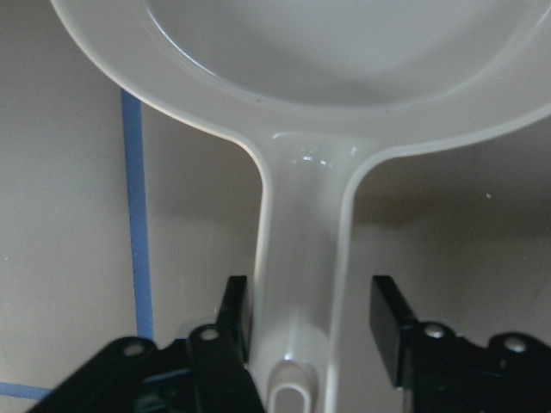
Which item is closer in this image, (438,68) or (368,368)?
(438,68)

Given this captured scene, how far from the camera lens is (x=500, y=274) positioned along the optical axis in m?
0.20

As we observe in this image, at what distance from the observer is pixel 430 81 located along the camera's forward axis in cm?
16.6

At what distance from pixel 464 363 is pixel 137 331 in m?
0.18

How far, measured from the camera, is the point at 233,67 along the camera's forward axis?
0.562 ft

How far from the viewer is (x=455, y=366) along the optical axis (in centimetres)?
9.7

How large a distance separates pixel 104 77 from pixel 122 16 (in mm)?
46

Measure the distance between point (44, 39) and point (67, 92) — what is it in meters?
0.03

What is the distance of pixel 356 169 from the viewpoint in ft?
0.47

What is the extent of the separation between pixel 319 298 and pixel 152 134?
119mm

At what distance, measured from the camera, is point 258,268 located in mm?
151

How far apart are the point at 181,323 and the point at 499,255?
16.7 cm

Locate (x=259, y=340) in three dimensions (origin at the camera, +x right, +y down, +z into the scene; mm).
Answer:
(-7, 49, 145)

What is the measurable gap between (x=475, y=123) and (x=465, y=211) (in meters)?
0.05

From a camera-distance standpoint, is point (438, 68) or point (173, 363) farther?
point (438, 68)

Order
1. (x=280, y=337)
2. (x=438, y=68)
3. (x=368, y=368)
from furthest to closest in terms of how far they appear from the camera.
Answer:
(x=368, y=368) → (x=438, y=68) → (x=280, y=337)

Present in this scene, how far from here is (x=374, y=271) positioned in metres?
0.20

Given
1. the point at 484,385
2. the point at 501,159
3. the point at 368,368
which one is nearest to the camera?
the point at 484,385

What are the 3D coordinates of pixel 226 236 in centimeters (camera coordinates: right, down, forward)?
(-2.7, 1.6, 20.5)

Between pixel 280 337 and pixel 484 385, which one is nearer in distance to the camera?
pixel 484 385

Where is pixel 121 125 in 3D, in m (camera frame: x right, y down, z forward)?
(-0.080, -0.041, 0.202)

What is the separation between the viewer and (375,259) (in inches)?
7.82

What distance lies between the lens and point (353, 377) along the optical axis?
20.8 centimetres
